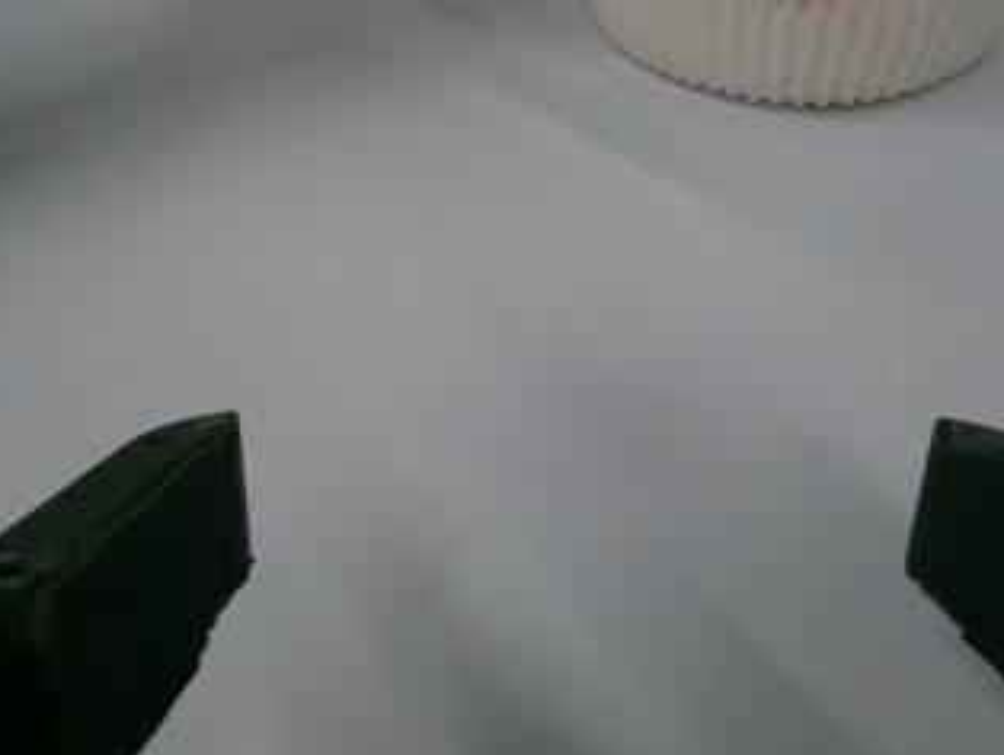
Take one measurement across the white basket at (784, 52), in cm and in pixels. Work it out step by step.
True span ≈ 11.2 cm
Edge pixels: (628, 52), (983, 52)
Apparent span = 983 − 628 = 355 px
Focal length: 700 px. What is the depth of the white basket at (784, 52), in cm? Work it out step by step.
Distance = focal length × true span / apparent span = 700 × 11.2 / 355 = 22.1 cm
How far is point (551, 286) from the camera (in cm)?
18.8
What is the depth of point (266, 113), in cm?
27.1
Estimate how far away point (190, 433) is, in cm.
8.2
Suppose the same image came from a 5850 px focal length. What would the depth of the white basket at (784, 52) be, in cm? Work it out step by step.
Distance = focal length × true span / apparent span = 5850 × 11.2 / 355 = 184.6 cm
